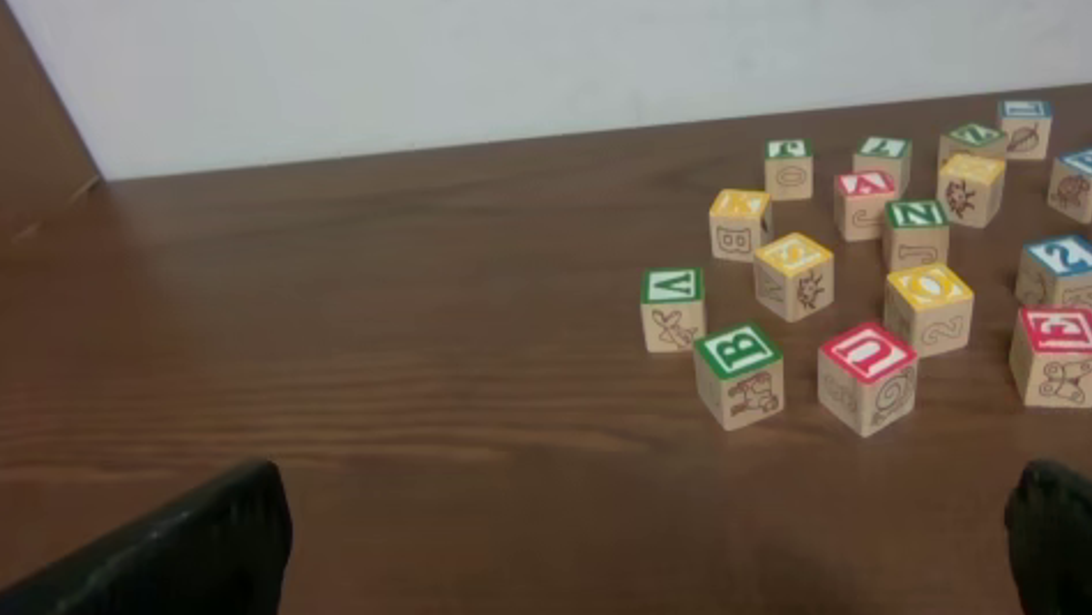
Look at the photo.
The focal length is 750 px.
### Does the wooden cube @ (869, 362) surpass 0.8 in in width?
yes

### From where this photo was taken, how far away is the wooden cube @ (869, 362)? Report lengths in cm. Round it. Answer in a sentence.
The wooden cube @ (869, 362) appears at a camera distance of 31 cm.

